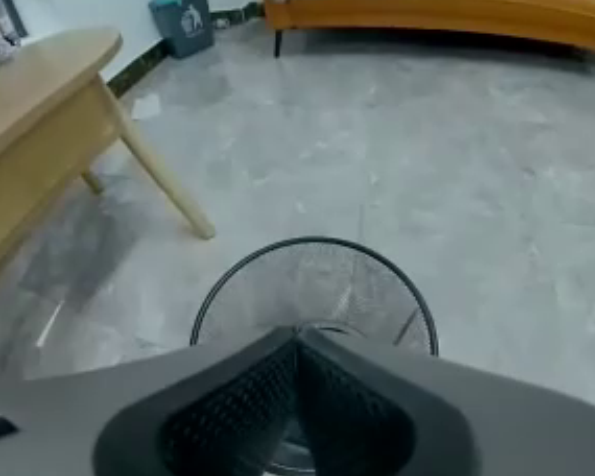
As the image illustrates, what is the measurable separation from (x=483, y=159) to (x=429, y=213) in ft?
0.834

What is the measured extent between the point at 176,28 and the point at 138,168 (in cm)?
82.8

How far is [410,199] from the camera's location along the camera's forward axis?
68.7cm

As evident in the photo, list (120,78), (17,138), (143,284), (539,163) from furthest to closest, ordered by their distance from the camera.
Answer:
1. (120,78)
2. (539,163)
3. (143,284)
4. (17,138)

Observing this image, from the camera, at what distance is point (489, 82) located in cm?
93.1

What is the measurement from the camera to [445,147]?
30.34 inches

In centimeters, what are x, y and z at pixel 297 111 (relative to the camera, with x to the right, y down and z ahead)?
(-0.1, -39.5, 93.7)

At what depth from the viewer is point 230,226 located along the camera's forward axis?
703 millimetres

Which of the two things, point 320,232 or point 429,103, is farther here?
point 429,103

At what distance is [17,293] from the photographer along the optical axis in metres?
0.642

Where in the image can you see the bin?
(320, 278)

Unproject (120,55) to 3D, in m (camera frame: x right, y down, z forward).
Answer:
(-0.763, -0.747, 1.092)

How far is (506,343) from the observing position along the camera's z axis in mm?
487

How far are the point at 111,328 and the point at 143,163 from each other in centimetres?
33.4

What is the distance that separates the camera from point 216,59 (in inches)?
49.76

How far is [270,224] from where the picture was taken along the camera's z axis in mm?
694

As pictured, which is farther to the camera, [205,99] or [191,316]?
[205,99]

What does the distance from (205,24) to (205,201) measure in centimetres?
109.6
